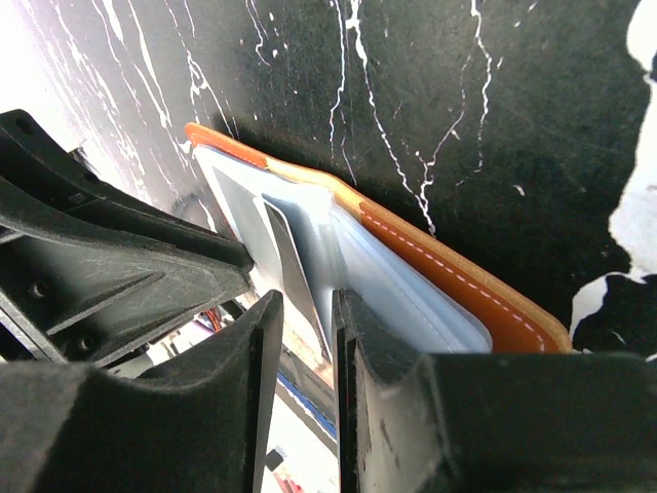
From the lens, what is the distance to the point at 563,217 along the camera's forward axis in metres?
0.073

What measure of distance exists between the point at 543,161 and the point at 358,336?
53mm

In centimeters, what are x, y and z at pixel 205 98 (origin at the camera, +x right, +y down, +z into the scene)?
(-4.8, -5.9, 15.7)

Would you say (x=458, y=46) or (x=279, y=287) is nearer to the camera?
(x=458, y=46)

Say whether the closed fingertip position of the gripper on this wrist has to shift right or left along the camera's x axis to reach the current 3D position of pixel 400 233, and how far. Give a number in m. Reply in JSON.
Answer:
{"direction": "right", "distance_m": 0.026}

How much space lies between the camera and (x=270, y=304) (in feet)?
0.399

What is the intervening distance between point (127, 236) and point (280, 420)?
0.346m

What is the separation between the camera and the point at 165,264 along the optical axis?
6.40 inches

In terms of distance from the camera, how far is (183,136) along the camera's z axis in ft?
0.650

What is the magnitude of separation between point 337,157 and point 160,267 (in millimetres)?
92

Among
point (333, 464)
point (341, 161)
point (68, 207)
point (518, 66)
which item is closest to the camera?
point (518, 66)

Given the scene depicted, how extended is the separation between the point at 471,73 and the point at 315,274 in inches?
3.36

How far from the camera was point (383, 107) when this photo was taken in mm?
91

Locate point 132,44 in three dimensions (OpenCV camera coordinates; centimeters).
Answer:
(-9.1, -9.5, 18.4)

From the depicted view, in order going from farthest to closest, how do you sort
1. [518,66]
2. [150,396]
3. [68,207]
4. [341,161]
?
[68,207], [341,161], [518,66], [150,396]

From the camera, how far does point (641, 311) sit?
0.233 ft

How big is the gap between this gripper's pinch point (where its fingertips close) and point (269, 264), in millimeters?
30

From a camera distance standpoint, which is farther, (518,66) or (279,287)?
(279,287)

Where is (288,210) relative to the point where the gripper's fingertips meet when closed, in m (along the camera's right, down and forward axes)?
(-0.005, -0.029, -0.022)

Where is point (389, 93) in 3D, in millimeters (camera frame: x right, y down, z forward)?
(13, -34, 88)

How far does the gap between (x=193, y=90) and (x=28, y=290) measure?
0.326 ft

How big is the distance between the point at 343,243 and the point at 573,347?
0.062 metres

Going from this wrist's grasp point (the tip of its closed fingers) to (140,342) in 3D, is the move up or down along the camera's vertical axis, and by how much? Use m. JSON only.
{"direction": "down", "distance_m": 0.023}

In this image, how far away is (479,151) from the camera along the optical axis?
3.09 inches

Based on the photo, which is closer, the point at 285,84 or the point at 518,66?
the point at 518,66

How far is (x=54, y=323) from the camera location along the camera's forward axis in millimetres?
157

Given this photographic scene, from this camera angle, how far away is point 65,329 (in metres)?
0.162
